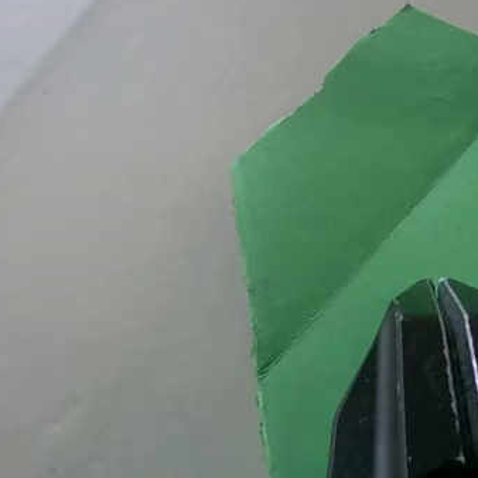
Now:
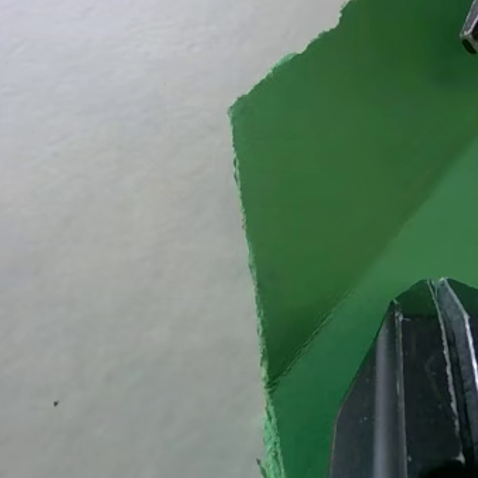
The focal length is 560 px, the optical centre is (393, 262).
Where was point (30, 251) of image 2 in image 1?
[139, 378]
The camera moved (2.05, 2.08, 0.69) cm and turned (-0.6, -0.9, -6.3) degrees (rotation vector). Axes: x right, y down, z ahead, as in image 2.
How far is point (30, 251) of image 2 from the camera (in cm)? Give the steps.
In image 1: (139, 378)
Lens distortion: too large to triangulate
Estimated depth ≈ 11.8 cm
